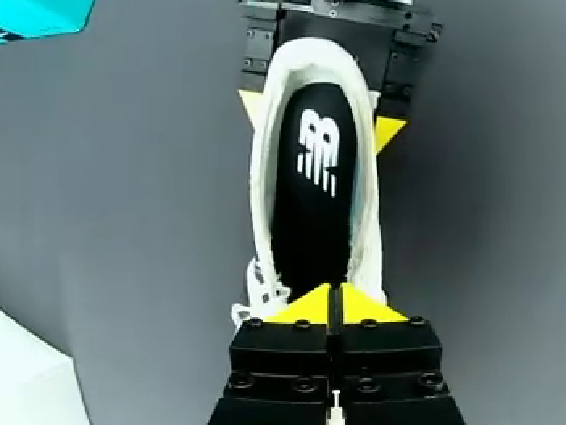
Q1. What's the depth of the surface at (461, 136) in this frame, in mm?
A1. approximately 250 mm

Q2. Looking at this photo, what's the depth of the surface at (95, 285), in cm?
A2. approximately 33.8 cm

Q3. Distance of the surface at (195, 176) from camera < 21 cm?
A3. no

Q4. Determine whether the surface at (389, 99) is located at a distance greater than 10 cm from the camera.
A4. yes

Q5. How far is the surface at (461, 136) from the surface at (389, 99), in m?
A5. approximately 0.095 m

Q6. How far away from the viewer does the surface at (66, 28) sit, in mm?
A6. approximately 298 mm

